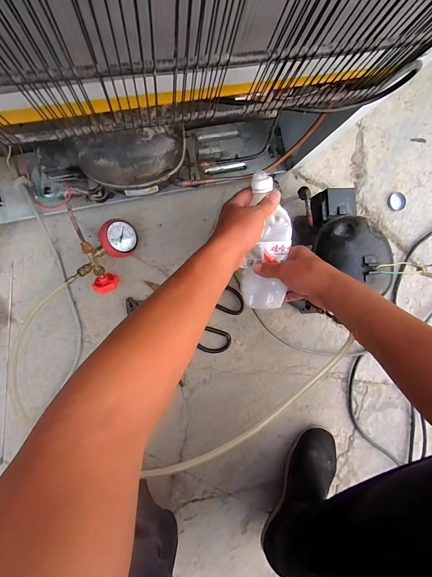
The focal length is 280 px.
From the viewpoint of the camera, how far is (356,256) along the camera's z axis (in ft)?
1.443

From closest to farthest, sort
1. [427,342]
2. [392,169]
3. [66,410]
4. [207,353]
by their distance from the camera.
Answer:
[66,410], [427,342], [207,353], [392,169]

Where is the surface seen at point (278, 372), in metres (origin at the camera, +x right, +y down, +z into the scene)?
(0.129, 0.174, 0.588)

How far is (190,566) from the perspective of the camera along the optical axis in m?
0.581

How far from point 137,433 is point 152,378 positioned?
0.040 metres

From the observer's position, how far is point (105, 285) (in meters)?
0.495

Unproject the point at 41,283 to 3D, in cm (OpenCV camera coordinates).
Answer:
(-31.7, -0.8, 51.7)

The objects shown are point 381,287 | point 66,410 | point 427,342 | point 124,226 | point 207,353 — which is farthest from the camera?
point 207,353

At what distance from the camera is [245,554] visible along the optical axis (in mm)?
592

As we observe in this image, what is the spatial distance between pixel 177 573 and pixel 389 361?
0.615 m

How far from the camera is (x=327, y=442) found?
1.924 feet

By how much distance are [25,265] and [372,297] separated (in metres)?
0.557

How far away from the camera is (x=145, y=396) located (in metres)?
0.218

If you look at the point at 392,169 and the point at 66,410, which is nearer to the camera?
the point at 66,410

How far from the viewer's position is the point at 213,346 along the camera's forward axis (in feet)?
1.857

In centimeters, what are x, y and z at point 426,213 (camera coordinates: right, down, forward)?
(47.4, -16.8, 64.0)

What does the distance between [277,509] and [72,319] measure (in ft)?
1.803

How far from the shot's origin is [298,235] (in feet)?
1.894

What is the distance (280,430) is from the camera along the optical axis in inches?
23.56

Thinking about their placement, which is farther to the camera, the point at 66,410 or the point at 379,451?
the point at 379,451

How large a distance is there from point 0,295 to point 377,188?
78.2 cm

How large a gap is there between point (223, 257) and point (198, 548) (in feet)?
2.028

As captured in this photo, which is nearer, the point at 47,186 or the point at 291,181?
the point at 47,186
